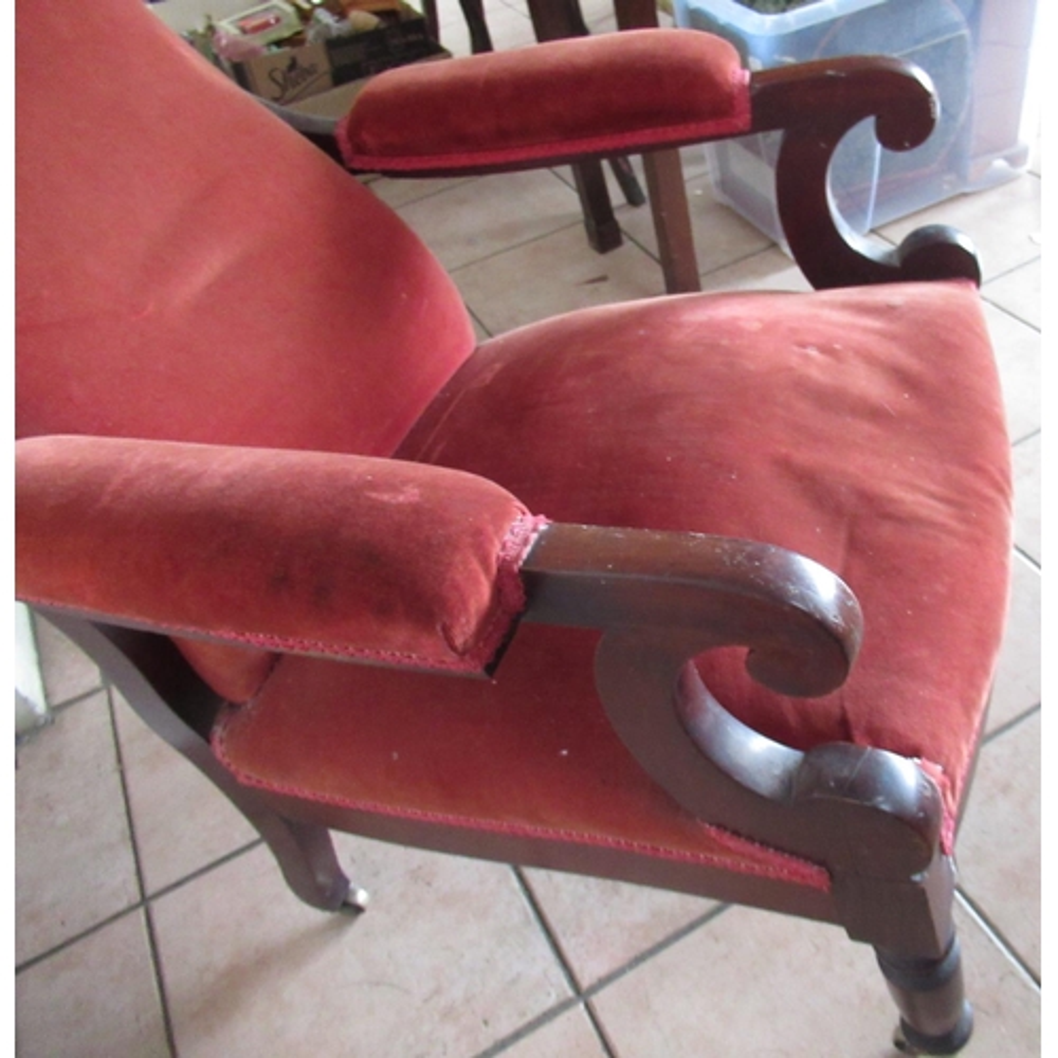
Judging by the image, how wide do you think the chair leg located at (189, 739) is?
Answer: approximately 4.8 centimetres
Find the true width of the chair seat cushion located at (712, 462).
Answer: approximately 62.4 centimetres
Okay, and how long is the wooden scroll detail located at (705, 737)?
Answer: approximately 33.6 centimetres
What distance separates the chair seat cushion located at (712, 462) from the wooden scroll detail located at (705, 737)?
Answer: approximately 26.6 centimetres
